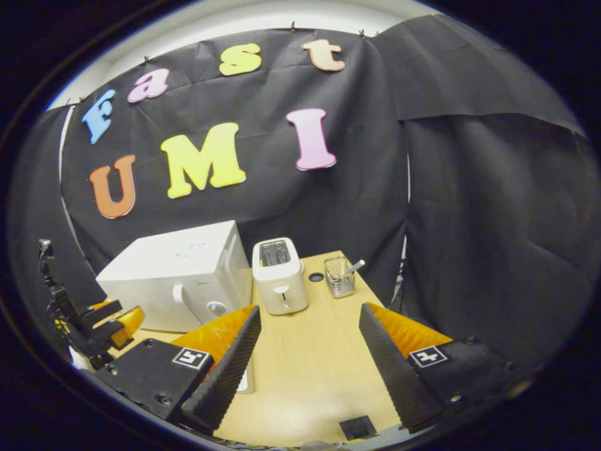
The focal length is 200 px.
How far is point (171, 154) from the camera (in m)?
0.666
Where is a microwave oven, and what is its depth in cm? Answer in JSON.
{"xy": [174, 276], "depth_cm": 34.3}
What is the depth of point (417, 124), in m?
0.659
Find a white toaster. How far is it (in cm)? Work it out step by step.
Location: (279, 276)
Edge pixels: (254, 281), (303, 272)
Span in pixels = √((303 - 254)² + (281 - 272)²) = 50 px
Actual span ≈ 12.5 cm
Depth = focal length × actual span / span in pixels = 200 × 12.5 / 50 = 50.0 cm
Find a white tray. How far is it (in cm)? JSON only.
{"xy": [248, 378], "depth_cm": 29.3}
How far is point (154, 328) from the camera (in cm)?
42.1
